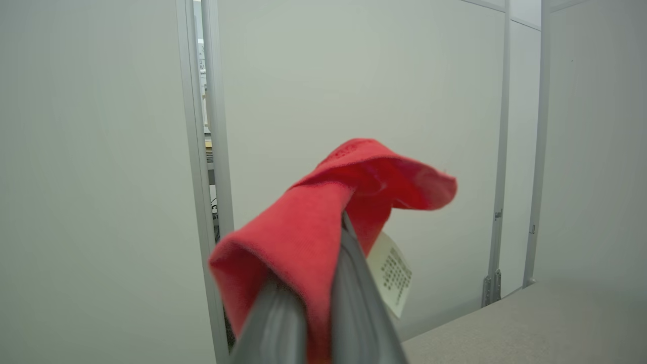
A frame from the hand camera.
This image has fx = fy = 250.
Tell me how far into the scene the point at (546, 308) sits, measured from the camera.
57.6 centimeters.
distance camera the point at (411, 46)
Its depth is about 72.2 centimeters.
is the point at (376, 54) more distant from the lens than the point at (98, 206)
Yes
